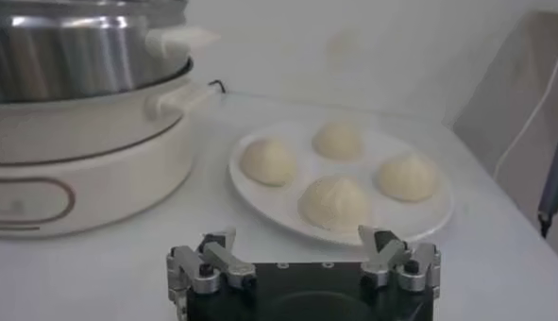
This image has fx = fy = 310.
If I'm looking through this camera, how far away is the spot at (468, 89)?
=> Roughly 69.4 cm.
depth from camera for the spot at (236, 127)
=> Depth: 59.6 cm.
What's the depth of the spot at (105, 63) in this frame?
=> It's roughly 26.2 cm from the lens.
